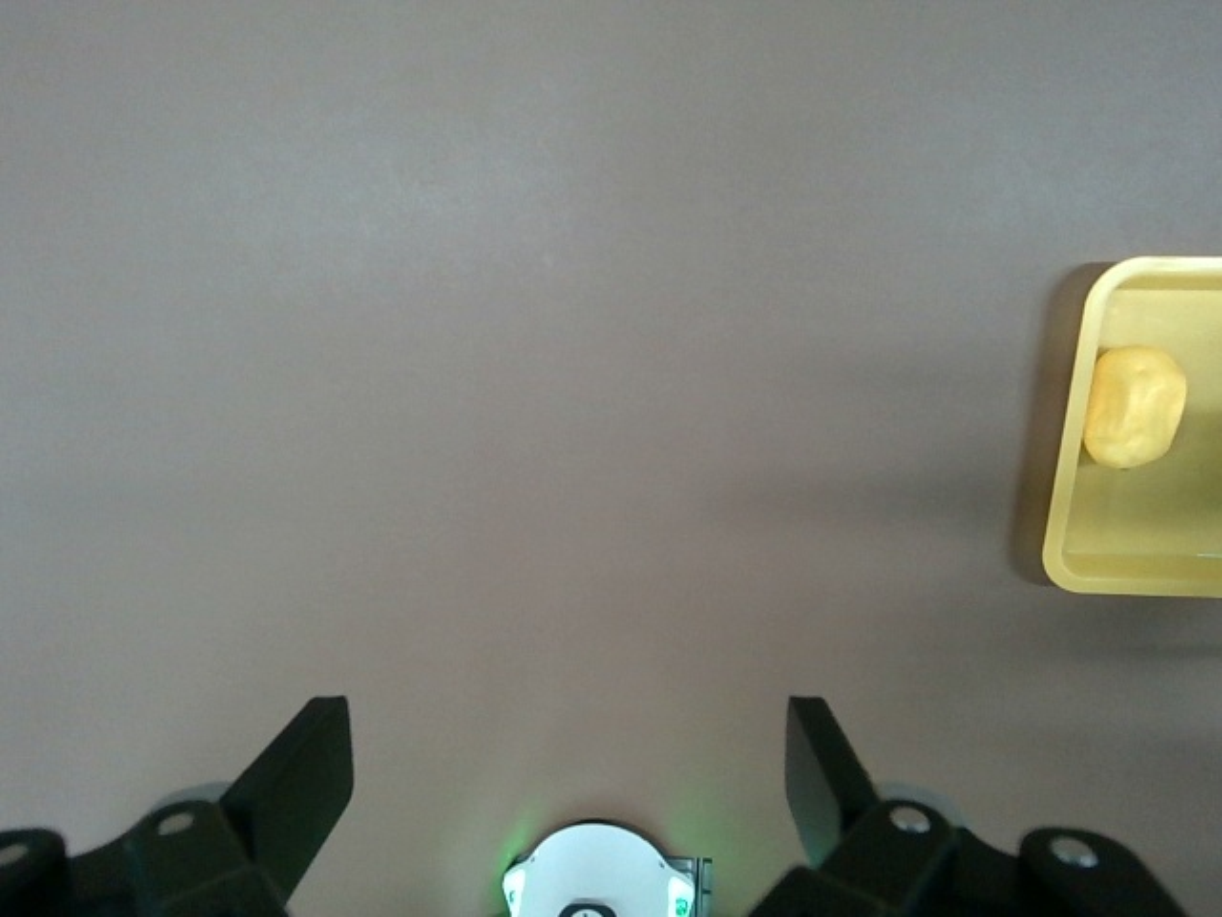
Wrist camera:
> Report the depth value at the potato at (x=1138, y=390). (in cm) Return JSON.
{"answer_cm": 52.7}
